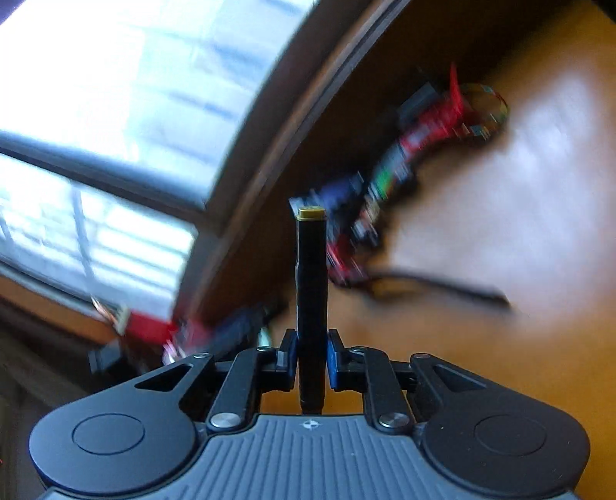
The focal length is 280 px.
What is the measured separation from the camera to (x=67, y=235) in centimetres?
69.0

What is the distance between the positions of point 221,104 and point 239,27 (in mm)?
152

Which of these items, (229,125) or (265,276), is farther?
(229,125)

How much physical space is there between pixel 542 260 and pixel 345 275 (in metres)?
0.16

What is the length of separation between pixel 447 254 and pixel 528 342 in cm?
8.4

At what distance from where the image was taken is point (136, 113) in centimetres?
41.6

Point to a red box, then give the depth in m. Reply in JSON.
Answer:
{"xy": [148, 327], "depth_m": 0.851}

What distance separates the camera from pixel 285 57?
10.10 inches

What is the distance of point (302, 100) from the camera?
27.6 centimetres

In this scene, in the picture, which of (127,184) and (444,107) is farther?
(127,184)

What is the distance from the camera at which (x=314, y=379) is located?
0.376 ft

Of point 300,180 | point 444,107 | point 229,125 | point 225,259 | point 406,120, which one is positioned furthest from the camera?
point 229,125

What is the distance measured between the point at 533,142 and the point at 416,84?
0.10 meters

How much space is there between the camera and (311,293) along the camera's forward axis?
0.355 ft

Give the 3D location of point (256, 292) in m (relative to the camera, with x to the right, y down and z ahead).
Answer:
(-0.084, 0.039, 0.438)

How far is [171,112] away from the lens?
43.4 centimetres

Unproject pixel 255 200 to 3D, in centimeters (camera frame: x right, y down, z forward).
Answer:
(-6.2, -7.4, 30.9)

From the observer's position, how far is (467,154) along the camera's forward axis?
177 mm
